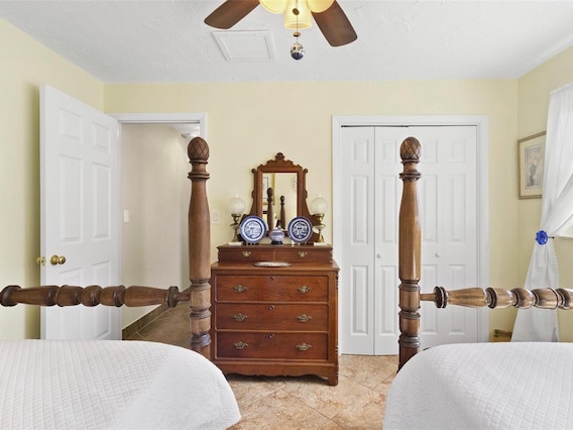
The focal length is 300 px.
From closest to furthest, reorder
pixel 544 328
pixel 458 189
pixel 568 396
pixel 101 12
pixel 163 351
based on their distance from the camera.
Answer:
pixel 568 396, pixel 163 351, pixel 101 12, pixel 544 328, pixel 458 189

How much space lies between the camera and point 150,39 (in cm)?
211

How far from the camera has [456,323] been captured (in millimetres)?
2708

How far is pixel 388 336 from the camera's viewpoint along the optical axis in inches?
107

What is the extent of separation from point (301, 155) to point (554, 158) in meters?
1.95

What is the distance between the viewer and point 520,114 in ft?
8.47

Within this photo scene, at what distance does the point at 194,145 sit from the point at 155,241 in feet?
9.51

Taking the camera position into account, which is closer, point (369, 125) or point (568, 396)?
point (568, 396)

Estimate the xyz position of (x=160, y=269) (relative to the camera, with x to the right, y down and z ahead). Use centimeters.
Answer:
(-159, 69, 386)

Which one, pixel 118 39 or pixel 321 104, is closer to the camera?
pixel 118 39

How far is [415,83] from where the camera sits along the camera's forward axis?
267 cm

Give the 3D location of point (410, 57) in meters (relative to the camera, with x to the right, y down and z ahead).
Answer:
(0.96, -1.22, 2.28)

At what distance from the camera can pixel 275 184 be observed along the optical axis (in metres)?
2.76

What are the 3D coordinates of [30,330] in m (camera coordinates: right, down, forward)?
(-1.78, 0.80, 2.14)

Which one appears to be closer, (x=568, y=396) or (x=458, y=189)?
(x=568, y=396)

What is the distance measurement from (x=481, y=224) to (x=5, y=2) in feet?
12.3

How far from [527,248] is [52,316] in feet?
12.3

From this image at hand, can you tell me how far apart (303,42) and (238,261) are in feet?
5.68

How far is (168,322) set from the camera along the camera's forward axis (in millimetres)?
3546

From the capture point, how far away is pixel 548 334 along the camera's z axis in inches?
86.9

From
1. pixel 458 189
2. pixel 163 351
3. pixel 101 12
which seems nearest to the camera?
pixel 163 351

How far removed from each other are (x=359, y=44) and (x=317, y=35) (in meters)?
0.32

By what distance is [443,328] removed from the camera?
272 cm
